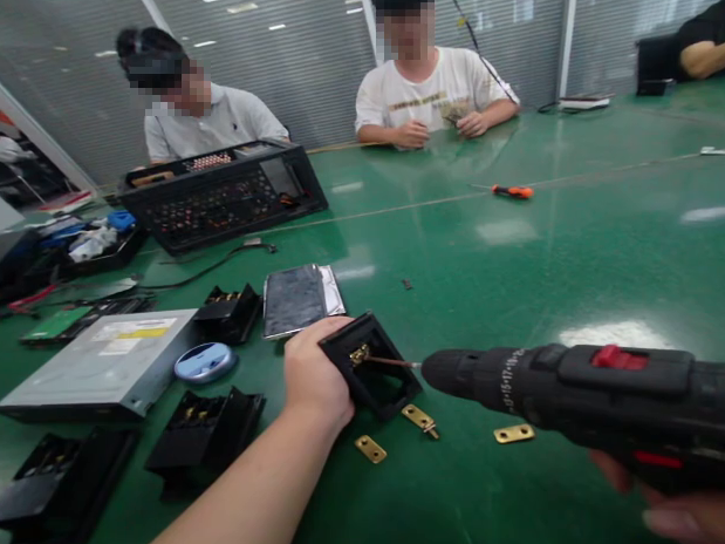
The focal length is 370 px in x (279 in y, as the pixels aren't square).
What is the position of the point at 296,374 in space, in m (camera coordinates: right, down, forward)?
(-0.050, 0.103, 0.272)

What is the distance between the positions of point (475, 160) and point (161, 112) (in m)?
1.211

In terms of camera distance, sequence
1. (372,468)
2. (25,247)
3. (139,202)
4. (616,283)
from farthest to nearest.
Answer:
(25,247) > (139,202) > (616,283) > (372,468)

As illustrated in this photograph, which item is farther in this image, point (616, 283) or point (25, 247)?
point (25, 247)

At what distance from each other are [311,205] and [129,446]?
64.7 cm

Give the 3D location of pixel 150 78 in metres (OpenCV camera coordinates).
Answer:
(-0.665, -0.801, 1.242)

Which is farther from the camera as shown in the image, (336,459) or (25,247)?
(25,247)

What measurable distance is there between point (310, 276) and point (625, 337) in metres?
0.382

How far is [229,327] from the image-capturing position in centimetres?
45.6

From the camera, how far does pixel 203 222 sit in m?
0.764

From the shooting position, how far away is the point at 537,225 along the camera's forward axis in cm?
297.3

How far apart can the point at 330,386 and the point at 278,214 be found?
635 mm

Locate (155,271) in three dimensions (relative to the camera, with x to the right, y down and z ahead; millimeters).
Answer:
(-406, 1, 745)

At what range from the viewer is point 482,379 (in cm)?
18.0

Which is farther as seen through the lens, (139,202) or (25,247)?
(25,247)

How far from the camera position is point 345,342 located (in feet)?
0.959

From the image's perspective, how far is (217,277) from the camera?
0.653 meters

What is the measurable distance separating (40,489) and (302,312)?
281 mm

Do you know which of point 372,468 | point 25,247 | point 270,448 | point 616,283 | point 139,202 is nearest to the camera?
point 270,448

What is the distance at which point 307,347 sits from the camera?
275 mm

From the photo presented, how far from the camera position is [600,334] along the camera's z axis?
34.0 cm

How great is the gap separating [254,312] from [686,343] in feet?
1.555

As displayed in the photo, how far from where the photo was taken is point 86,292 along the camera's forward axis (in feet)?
2.287
